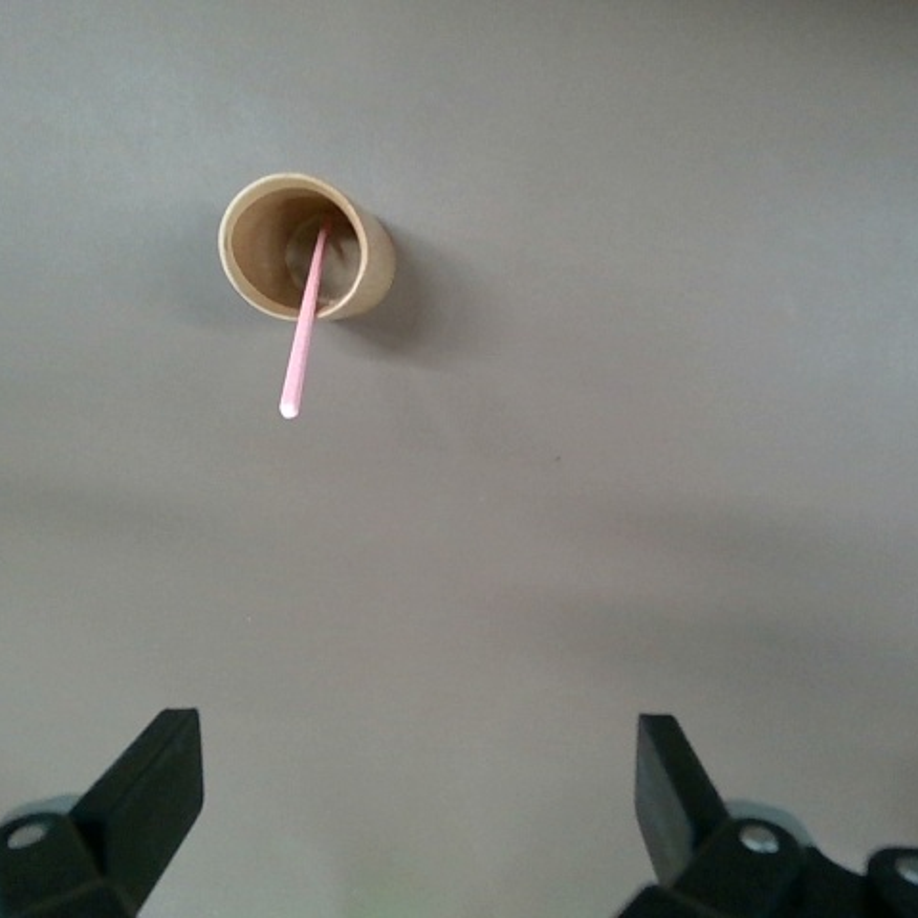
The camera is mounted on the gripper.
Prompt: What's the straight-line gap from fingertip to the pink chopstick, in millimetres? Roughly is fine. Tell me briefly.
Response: About 262 millimetres from the pink chopstick.

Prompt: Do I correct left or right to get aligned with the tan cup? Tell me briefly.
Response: My answer: left.

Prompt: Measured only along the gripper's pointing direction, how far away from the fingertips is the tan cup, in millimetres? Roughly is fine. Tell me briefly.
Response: Still 319 millimetres.

